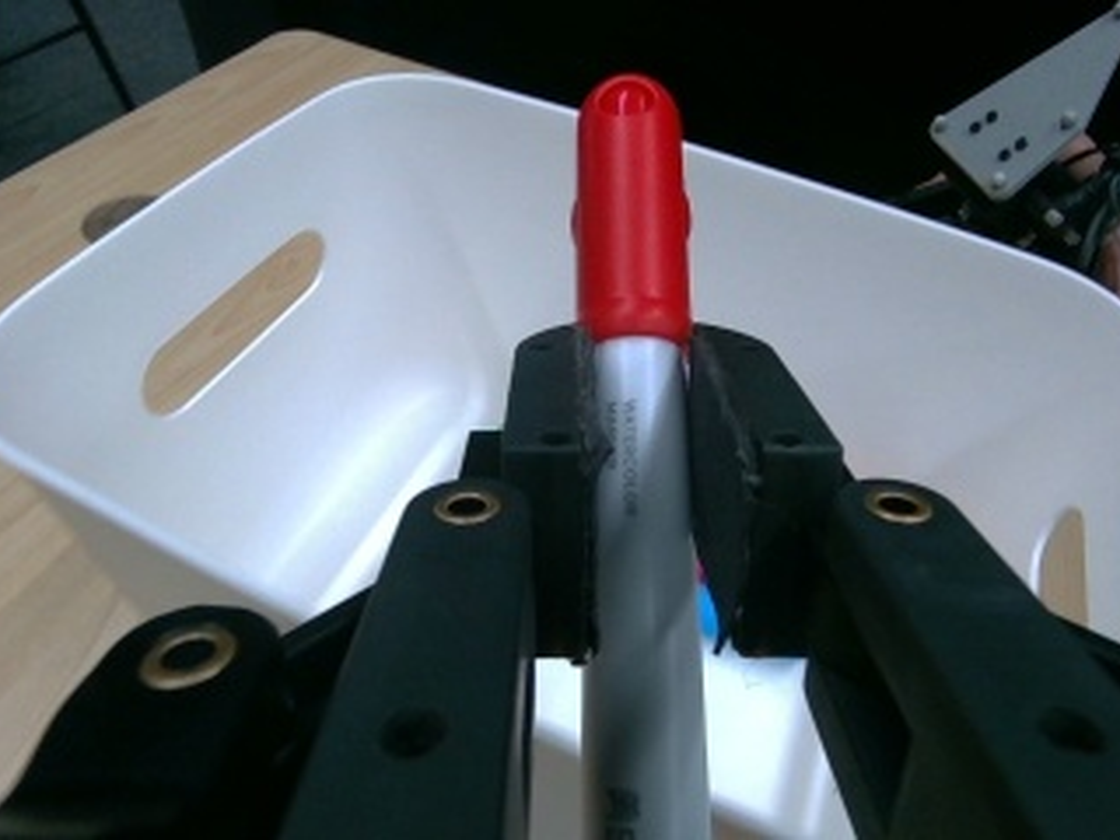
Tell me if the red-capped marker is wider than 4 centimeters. No
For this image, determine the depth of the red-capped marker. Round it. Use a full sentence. Looking through the camera, the red-capped marker is about 12 centimeters away.
